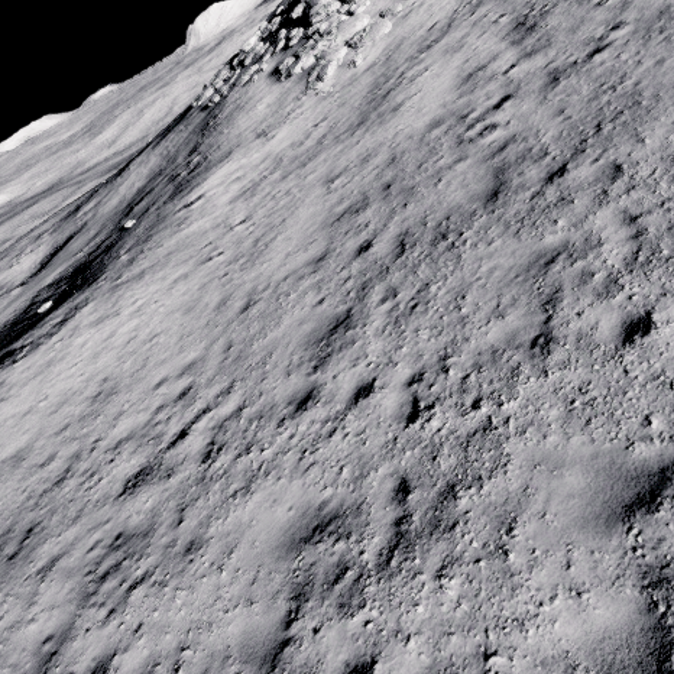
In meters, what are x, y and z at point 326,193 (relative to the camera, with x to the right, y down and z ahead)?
(-0.37, -4.23, 13.60)

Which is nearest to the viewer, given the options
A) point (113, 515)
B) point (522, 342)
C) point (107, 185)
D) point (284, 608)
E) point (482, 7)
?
point (284, 608)

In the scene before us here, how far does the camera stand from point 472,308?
8.30m

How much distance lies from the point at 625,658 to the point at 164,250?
52.2 feet

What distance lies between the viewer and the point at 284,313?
35.3ft

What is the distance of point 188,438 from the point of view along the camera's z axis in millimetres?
9388

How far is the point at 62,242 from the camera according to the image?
28.9 metres

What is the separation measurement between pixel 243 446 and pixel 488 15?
15.7m

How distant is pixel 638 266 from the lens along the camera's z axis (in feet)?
24.3

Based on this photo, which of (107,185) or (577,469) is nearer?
(577,469)

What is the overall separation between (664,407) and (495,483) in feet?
7.30

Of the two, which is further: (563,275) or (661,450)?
(563,275)

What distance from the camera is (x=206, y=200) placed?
57.8ft

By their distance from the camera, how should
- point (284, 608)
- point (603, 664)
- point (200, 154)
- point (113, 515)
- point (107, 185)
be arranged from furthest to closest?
point (107, 185), point (200, 154), point (113, 515), point (284, 608), point (603, 664)

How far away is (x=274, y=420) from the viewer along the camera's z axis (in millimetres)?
8691

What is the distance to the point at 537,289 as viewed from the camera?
7953 mm

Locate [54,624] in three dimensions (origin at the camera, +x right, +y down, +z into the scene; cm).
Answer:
(-483, 488, 753)

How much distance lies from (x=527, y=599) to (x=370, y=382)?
3.95 m

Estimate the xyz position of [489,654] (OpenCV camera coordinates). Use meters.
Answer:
(1.59, 3.35, 5.02)

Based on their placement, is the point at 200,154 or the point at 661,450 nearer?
the point at 661,450

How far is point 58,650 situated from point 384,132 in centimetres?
1456

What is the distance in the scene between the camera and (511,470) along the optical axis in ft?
20.5

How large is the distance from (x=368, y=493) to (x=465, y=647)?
7.33 feet
